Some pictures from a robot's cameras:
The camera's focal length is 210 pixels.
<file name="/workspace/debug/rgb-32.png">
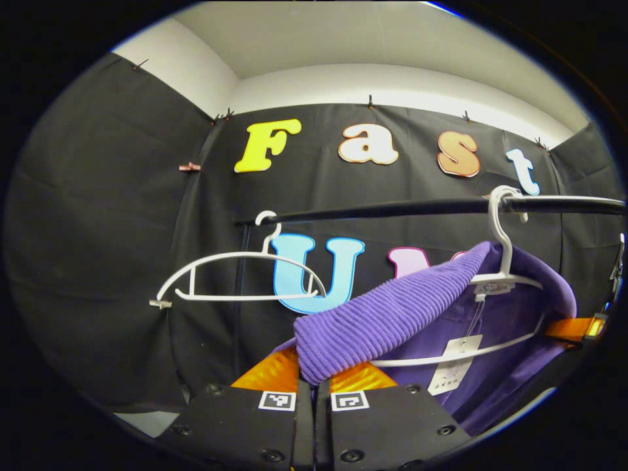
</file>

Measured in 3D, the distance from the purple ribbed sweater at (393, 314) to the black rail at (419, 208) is 14.1 cm.
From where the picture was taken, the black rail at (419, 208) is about 20.1 cm away.
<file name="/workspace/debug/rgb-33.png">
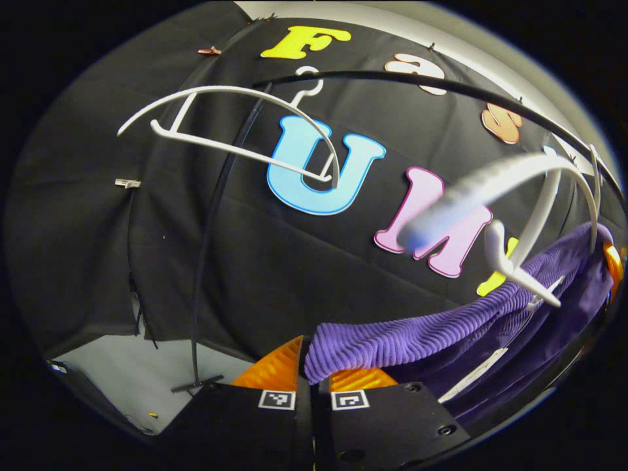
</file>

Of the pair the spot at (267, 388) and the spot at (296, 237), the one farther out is the spot at (296, 237).
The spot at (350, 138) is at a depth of 56.3 cm.
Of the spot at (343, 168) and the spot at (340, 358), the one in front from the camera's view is the spot at (340, 358).
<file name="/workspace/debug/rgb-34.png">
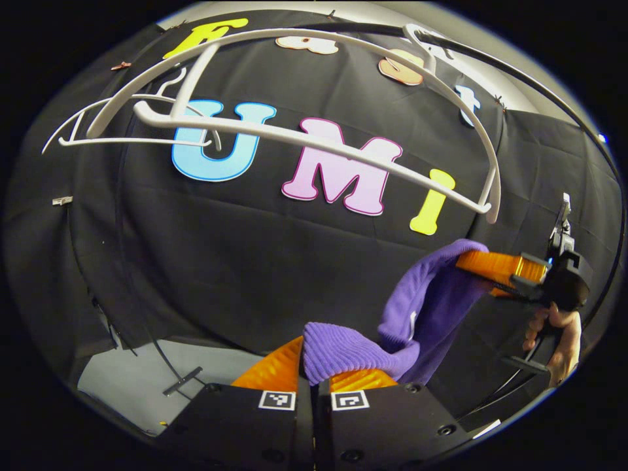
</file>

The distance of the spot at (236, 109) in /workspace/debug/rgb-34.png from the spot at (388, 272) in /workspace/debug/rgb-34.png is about 80.4 cm.
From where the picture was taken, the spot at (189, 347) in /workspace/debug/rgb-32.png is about 69.1 cm away.
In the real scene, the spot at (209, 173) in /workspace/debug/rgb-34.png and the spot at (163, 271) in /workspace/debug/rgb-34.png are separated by 43.4 cm, point to point.
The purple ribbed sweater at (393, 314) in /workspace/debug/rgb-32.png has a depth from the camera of 10.9 cm.
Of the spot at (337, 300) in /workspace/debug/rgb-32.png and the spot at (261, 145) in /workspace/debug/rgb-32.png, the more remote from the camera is the spot at (261, 145) in /workspace/debug/rgb-32.png.
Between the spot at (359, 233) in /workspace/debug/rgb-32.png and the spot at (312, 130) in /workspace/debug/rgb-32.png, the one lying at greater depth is the spot at (312, 130) in /workspace/debug/rgb-32.png.
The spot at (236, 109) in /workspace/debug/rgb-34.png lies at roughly 50.9 cm from the camera.
